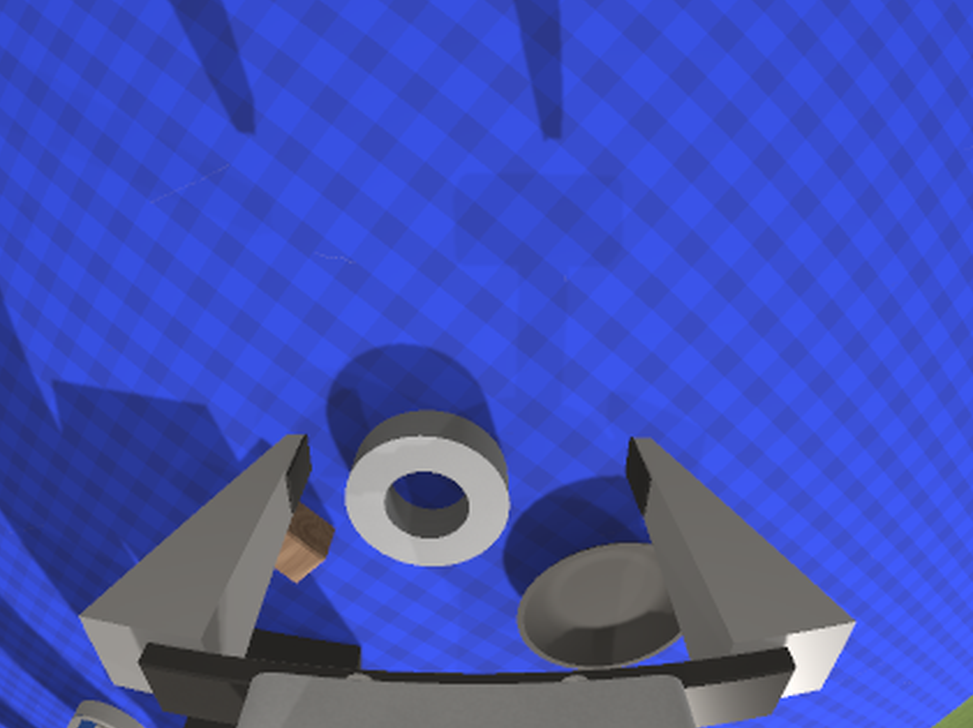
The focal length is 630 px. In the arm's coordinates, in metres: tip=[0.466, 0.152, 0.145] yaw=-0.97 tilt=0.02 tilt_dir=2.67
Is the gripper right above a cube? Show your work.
Cube: at (303, 544)
Where the gripper would land: (472, 367)
Offset right in the picture ≈ -0.065 m
Offset up in the picture ≈ -0.070 m
Picture right, in the arm's axes = (cos(yaw), sin(yaw)) = (cos(-0.97), sin(-0.97)) = (0.565, -0.825)
Picture up, in the arm's axes = (-sin(yaw), cos(yaw)) = (0.825, 0.565)
Move = offset right · picture right + offset up · picture up = -0.065 · (0.565, -0.825) + (-0.070) · (0.825, 0.565) = (-0.094, 0.014) m
Target = tip + move = (0.466, 0.152) + (-0.094, 0.014) = (0.372, 0.166) m
Length of the move = √((-0.094)² + 0.014²) = 0.095 m
Lined up (within 0.02 m)? 0.095 ≥ 0.02, so no
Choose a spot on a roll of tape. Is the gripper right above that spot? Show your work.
Roll of tape: at (412, 523)
Where the gripper would land: (472, 367)
Offset right in the picture ≈ -0.022 m
Offset up in the picture ≈ -0.064 m
Picture right, in the arm's axes = (cos(yaw), sin(yaw)) = (cos(-0.97), sin(-0.97)) = (0.565, -0.825)
Picture up, in the arm's axes = (-sin(yaw), cos(yaw)) = (0.825, 0.565)
Move = offset right · picture right + offset up · picture up = -0.022 · (0.565, -0.825) + (-0.064) · (0.825, 0.565) = (-0.065, -0.018) m
Target = tip + move = (0.466, 0.152) + (-0.065, -0.018) = (0.401, 0.134) m
Length of the move = √((-0.065)² + (-0.018)²) = 0.067 m
Lined up (within 0.02 m)? 0.067 ≥ 0.02, so no
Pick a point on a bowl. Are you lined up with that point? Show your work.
Bowl: at (599, 608)
Where the gripper would land: (472, 367)
Offset right in the picture ≈ 0.060 m
Offset up in the picture ≈ -0.121 m
Picture right, in the arm's axes = (cos(yaw), sin(yaw)) = (cos(-0.97), sin(-0.97)) = (0.565, -0.825)
Picture up, in the arm's axes = (-sin(yaw), cos(yaw)) = (0.825, 0.565)
Move = offset right · picture right + offset up · picture up = 0.060 · (0.565, -0.825) + (-0.121) · (0.825, 0.565) = (-0.066, -0.118) m
Target = tip + move = (0.466, 0.152) + (-0.066, -0.118) = (0.400, 0.034) m
Length of the move = √((-0.066)² + (-0.118)²) = 0.135 m
Lined up (within 0.02 m)? 0.135 ≥ 0.02, so no
